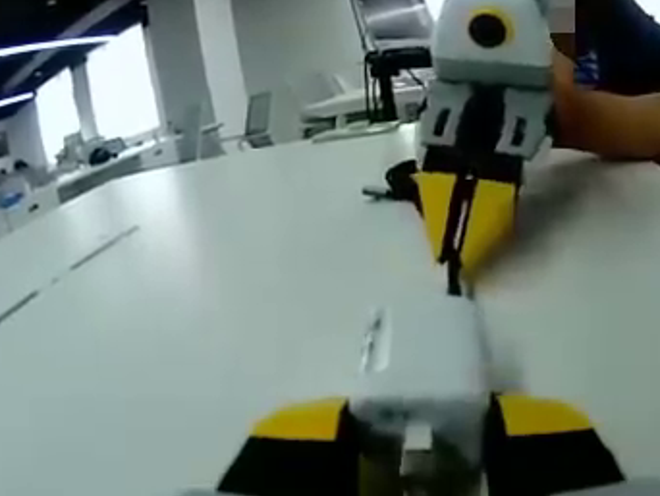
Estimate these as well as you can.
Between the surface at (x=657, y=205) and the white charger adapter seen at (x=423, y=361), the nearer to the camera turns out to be the white charger adapter seen at (x=423, y=361).
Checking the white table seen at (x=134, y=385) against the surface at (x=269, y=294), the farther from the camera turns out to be the surface at (x=269, y=294).
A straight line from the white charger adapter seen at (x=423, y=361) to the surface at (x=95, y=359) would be 20.1 centimetres long.
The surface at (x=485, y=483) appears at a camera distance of 9.5 centimetres.
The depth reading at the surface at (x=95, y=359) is 20.9 centimetres.
